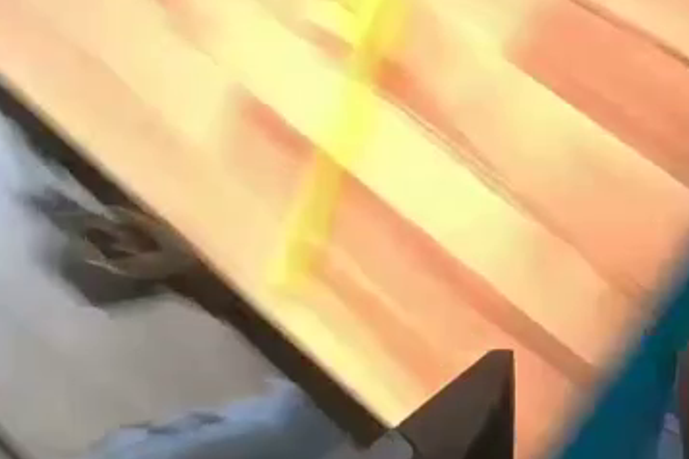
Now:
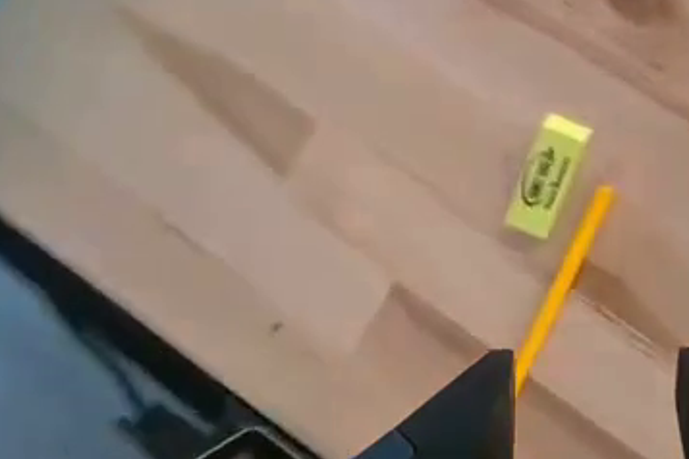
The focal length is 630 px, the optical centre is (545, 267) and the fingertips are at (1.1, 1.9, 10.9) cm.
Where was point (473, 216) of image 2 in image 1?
[295, 22]
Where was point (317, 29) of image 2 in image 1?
out of view
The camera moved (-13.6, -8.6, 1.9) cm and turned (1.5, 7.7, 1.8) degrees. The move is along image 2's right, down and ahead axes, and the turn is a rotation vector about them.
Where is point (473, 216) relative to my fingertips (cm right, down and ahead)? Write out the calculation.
Same point in image 1: (295, 22)
Lens distortion: small
Corrected for the turn = (295, 22) rotated by (-1.5, -7.7, -1.8) degrees = (186, 35)
Shift in x = 186 - 473 = -287 px
Pixels from centre = 186 - 545 = -359 px
Depth = (focal length · move right - pixels from centre · move ahead) / shift = (630 · (-13.6) - (-359) · 1.9) / (-287) = (-8568 - (-682.1)) / (-287) = -7885.9 / (-287) = 27.5 cm
Right of the camera = (x - centre x) · depth / focal length = (473 - 545) · 27.5 / 630 = -3.1 cm
Down from the camera = (y - centre y) · depth / focal length = (216 - 267) · 27.5 / 630 = -2.2 cm
Offset = (right, down, depth) - fingertips = (-3.1, -2.2, 27.5) - (1.1, 1.9, 10.9) = (-4.2, -4.1, 16.6) cm
Is that point where the fingertips would close? no
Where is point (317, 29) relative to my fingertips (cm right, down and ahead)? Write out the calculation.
Same point in image 1: out of view, so can't triangulate
Depth ≈ 27.4 cm
Right of the camera ≈ -10.0 cm
Down from the camera ≈ -10.5 cm
Offset = (right, down, depth) - fingertips = (-10.0, -10.5, 27.4) - (1.1, 1.9, 10.9) = (-11.1, -12.4, 16.5) cm
Is that point where the fingertips would close? no
